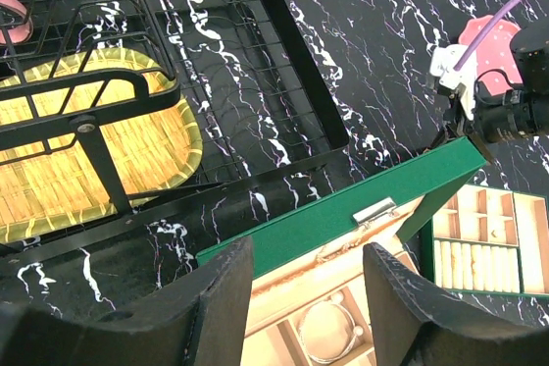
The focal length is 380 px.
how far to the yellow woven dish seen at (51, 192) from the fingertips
The fingertips are 32.1 centimeters from the yellow woven dish.
